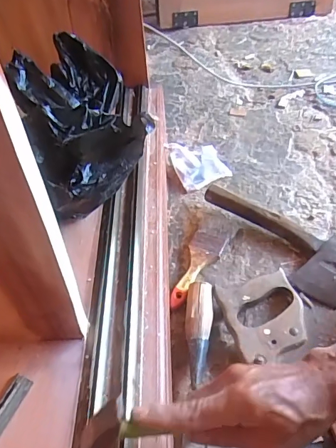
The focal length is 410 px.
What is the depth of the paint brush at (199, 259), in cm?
69.3
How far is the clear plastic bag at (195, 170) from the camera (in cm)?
85.8
